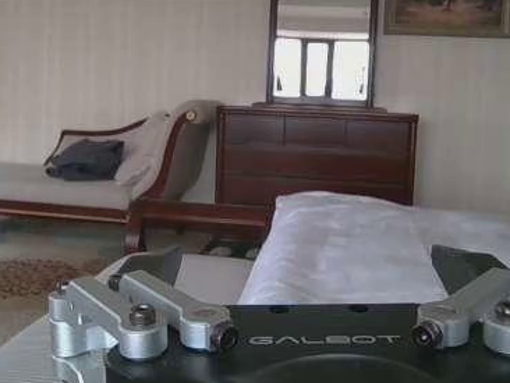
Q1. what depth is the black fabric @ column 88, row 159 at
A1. The black fabric @ column 88, row 159 appears at a camera distance of 3.27 m.

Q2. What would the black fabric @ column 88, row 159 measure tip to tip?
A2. The estimated length of the black fabric @ column 88, row 159 is 0.44 m.

